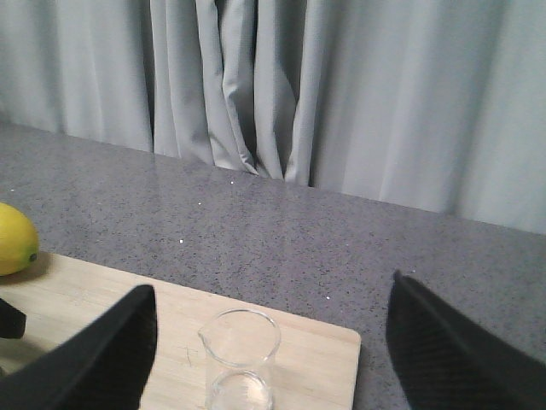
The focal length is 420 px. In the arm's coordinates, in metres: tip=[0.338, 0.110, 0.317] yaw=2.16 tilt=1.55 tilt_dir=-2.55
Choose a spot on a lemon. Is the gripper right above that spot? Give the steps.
Lemon: at (18, 231)
Spot straight below the gripper: below the picture
Error right in the picture: about -0.217 m
Error up in the picture: about 0.238 m
Picture right, in the arm's axes = (cos(yaw), sin(yaw)) = (cos(2.16), sin(2.16)) = (-0.556, 0.831)
Picture up, in the arm's axes = (-sin(yaw), cos(yaw)) = (-0.831, -0.556)
Move = error right * picture right + error up * picture up = -0.217 * (-0.556, 0.831) + 0.238 * (-0.831, -0.556) = (-0.077, -0.313) m
Target = tip + move = (0.338, 0.110) + (-0.077, -0.313) = (0.261, -0.203) m
Distance to move = sqrt((-0.077)^2 + (-0.313)^2) = 0.322 m
Lined up (within 0.02 m)? 0.322 >= 0.02, so no
